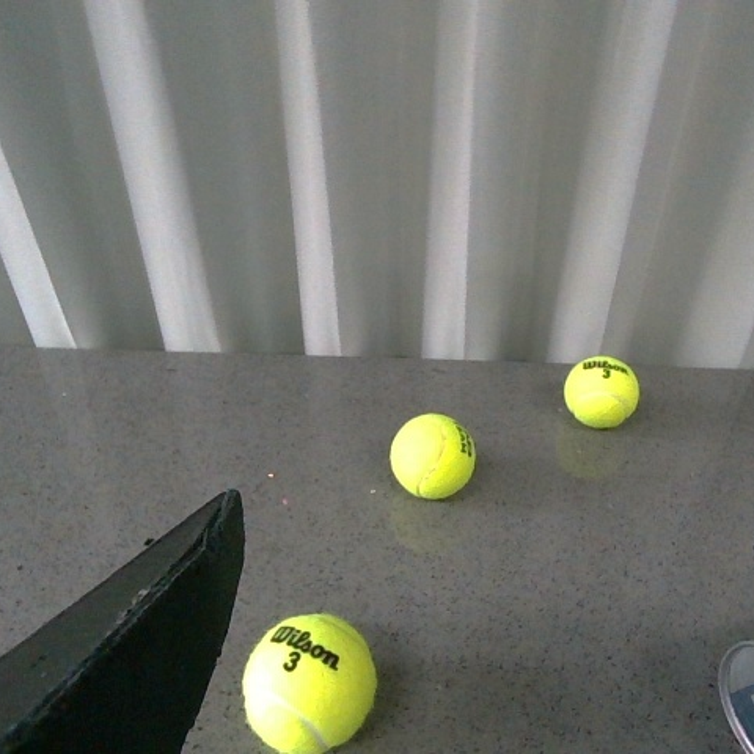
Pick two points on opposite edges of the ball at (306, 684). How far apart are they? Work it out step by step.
Actual size ≈ 6.8 cm
Endpoints: (242, 684), (376, 684)
Size in pixels = 376 − 242 = 134 px
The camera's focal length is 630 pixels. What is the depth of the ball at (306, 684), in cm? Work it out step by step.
Depth = focal length × actual size ÷ size in pixels = 630 × 6.8 ÷ 134 = 32.0 cm
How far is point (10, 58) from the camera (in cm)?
54.7
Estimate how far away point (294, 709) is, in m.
0.300
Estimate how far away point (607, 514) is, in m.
0.507
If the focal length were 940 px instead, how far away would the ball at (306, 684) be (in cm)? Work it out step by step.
Depth = focal length × actual size ÷ size in pixels = 940 × 6.8 ÷ 134 = 47.7 cm
